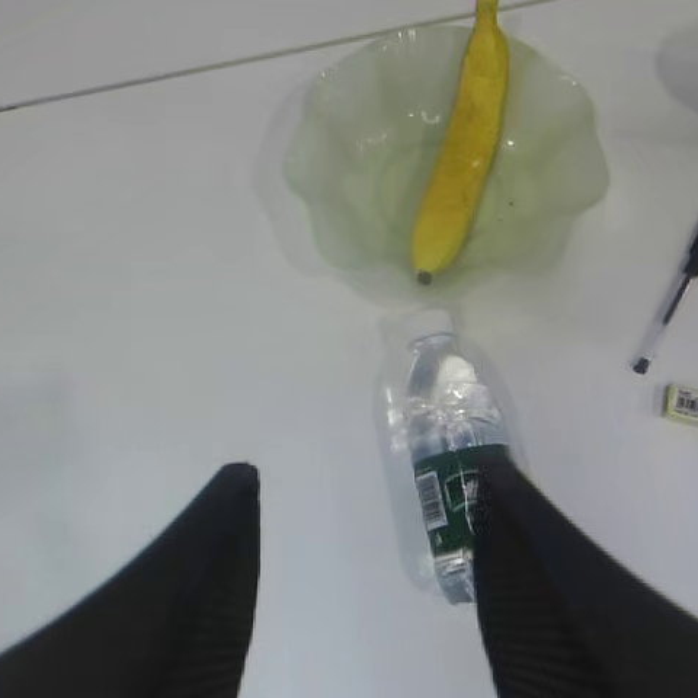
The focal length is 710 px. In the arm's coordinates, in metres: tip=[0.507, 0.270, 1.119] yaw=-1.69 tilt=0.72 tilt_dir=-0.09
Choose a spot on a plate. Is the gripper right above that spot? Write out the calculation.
Plate: pixel (323, 160)
Going straight down, the gripper lands at: (370, 567)
Error right in the picture ≈ -0.036 m
Error up in the picture ≈ 0.280 m
Picture right, in the arm's axes = (cos(yaw), sin(yaw)) = (cos(-1.69), sin(-1.69)) = (-0.119, -0.993)
Picture up, in the arm's axes = (-sin(yaw), cos(yaw)) = (0.993, -0.119)
Move = error right × picture right + error up × picture up = -0.036 × (-0.119, -0.993) + 0.280 × (0.993, -0.119) = (0.282, 0.002) m
New position = tip + move = (0.507, 0.270) + (0.282, 0.002) = (0.789, 0.272) m
Distance to move = √(0.282² + 0.002²) = 0.282 m
Lined up (within 0.02 m)? 0.282 ≥ 0.02, so no
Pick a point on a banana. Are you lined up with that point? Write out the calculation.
Banana: pixel (458, 146)
Going straight down, the gripper lands at: (370, 567)
Error right in the picture ≈ 0.062 m
Error up in the picture ≈ 0.285 m
Picture right, in the arm's axes = (cos(yaw), sin(yaw)) = (cos(-1.69), sin(-1.69)) = (-0.119, -0.993)
Picture up, in the arm's axes = (-sin(yaw), cos(yaw)) = (0.993, -0.119)
Move = error right × picture right + error up × picture up = 0.062 × (-0.119, -0.993) + 0.285 × (0.993, -0.119) = (0.276, -0.095) m
New position = tip + move = (0.507, 0.270) + (0.276, -0.095) = (0.783, 0.175) m
Distance to move = √(0.276² + (-0.095)²) = 0.292 m
Lined up (within 0.02 m)? 0.292 ≥ 0.02, so no
